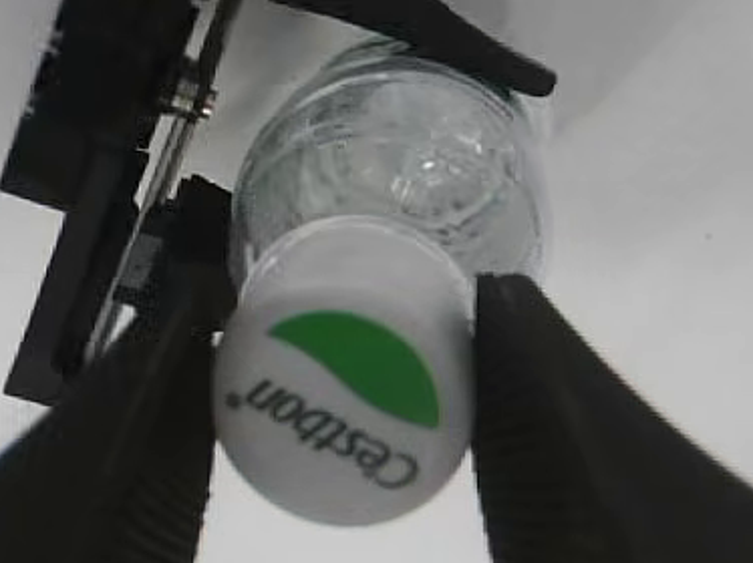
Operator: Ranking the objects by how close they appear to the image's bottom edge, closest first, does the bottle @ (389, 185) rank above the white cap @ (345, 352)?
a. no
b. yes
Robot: a
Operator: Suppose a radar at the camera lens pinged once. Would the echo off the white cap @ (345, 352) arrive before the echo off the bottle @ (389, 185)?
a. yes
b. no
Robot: a
